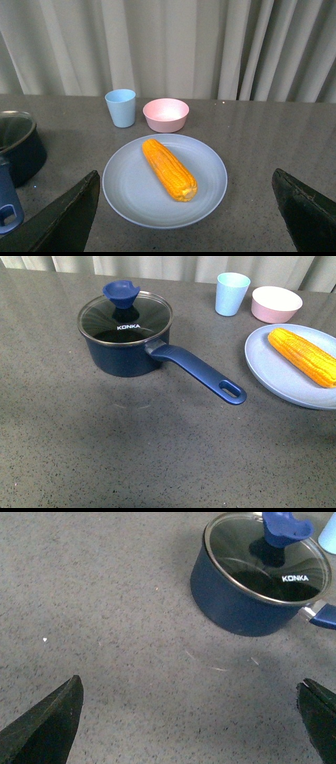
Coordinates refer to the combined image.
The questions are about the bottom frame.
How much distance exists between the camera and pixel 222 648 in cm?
34.8

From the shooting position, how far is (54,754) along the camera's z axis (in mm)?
82

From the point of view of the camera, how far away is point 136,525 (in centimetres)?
44.2

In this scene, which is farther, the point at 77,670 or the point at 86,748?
the point at 77,670

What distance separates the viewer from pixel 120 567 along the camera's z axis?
1.261 ft

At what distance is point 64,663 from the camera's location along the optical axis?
0.293 metres

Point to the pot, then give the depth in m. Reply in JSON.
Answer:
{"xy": [245, 596], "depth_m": 0.296}

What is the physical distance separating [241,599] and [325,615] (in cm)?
10.1

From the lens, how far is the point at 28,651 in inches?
11.47

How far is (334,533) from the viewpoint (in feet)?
1.633

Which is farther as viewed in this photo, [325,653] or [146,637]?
[325,653]

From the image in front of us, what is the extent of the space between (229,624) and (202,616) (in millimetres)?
40

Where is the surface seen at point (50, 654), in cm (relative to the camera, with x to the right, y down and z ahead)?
(-13.0, 1.8, 29.5)

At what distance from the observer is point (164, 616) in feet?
1.163

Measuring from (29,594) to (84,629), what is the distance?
8.6 centimetres

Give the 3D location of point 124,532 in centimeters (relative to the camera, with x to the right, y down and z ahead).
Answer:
(-7.0, -17.1, 42.8)

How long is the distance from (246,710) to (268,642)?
0.359ft

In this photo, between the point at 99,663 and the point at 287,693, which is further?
the point at 287,693
